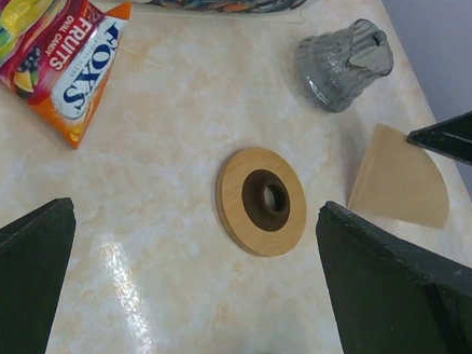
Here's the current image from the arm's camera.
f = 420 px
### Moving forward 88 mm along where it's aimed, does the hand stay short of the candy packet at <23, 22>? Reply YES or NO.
YES.

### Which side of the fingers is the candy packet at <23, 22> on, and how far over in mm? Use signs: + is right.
-134

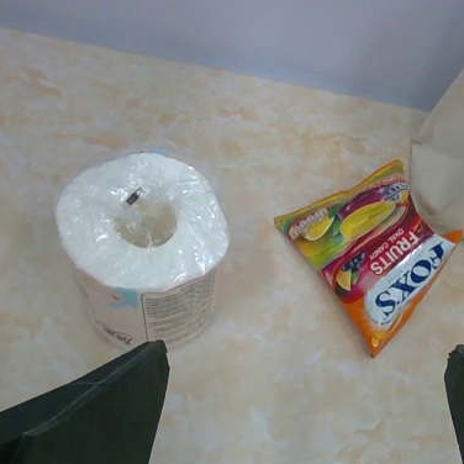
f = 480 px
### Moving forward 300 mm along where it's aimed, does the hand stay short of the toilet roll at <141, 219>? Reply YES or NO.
NO.

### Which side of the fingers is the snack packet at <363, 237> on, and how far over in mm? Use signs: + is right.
51

